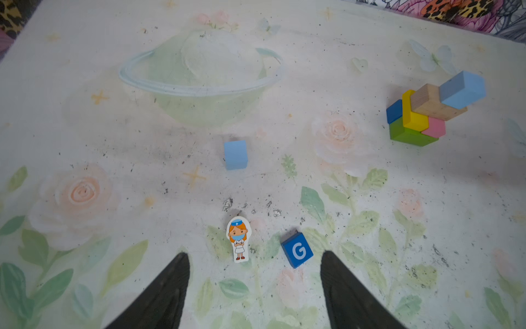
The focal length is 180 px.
Q1. How far away from the fingertips is the loose light blue cube at (236, 155), in mm? A rough figure will do.
A1. 164

